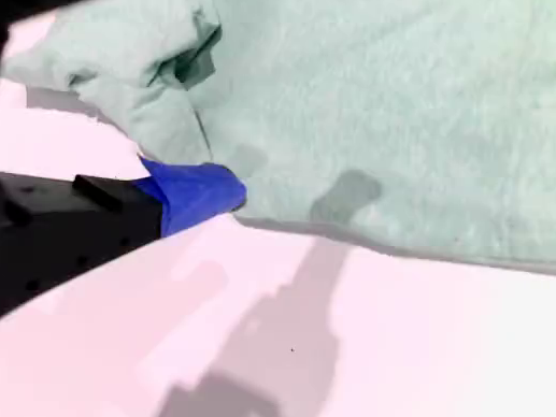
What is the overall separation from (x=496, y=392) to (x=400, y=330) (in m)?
0.024

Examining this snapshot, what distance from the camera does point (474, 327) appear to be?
100 millimetres

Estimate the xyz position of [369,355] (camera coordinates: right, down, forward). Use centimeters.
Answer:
(2.4, 3.8, 11.0)

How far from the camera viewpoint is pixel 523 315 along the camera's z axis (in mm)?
96

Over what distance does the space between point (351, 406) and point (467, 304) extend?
0.127ft

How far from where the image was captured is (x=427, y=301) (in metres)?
0.107

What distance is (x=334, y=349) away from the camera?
0.375 feet

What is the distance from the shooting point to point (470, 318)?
101mm

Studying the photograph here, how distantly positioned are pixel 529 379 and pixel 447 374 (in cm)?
1.6

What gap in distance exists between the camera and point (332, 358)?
0.114 metres

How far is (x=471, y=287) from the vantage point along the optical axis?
103mm

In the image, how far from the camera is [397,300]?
0.110 m

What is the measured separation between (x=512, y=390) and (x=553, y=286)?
0.97 inches

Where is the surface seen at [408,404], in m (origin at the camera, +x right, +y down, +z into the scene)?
(0.031, 0.047, 0.101)

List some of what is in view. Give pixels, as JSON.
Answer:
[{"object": "cloth", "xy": [397, 94]}, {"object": "bunched sleeve", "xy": [128, 51]}]
